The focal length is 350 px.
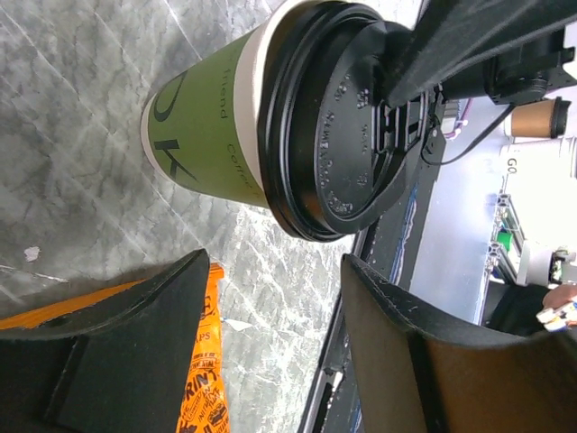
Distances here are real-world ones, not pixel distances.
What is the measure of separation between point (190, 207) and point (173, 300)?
0.12 meters

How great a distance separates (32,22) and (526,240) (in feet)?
3.78

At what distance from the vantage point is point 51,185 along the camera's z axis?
16.2 cm

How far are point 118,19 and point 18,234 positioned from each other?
0.378ft

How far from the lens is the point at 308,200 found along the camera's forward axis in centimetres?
11.6

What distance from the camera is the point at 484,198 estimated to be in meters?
0.71

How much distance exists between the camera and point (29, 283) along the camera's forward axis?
15.9 centimetres

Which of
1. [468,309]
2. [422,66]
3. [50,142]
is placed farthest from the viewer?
[468,309]

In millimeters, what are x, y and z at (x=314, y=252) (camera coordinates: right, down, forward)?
(24, 29, 313)

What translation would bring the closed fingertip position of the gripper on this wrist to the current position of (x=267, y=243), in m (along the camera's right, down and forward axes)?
(-0.009, 0.001, 0.119)

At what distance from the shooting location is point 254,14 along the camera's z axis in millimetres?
240

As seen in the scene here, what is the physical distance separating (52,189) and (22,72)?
5.1 centimetres

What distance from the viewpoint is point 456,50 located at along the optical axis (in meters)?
0.11

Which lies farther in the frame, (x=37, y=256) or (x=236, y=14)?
(x=236, y=14)

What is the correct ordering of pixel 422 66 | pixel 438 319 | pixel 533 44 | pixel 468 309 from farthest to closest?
pixel 468 309
pixel 533 44
pixel 422 66
pixel 438 319

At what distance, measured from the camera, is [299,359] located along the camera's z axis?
1.022 feet

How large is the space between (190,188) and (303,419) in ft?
0.83

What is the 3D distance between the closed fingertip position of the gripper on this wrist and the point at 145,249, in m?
0.09

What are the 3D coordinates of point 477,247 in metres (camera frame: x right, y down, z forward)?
(0.382, 0.058, 0.705)

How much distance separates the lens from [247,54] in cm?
11.3

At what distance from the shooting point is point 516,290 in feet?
3.17

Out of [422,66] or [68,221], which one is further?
[68,221]

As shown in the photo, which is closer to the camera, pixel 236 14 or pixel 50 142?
pixel 50 142

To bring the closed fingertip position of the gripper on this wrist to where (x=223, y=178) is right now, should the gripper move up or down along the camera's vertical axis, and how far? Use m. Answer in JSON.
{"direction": "up", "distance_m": 0.034}

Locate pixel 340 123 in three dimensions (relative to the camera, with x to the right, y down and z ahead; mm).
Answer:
(17, -31, 115)

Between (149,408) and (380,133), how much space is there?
0.12 m

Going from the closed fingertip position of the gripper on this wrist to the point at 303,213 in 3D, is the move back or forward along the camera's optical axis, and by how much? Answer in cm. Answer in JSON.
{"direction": "back", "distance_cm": 2.9}
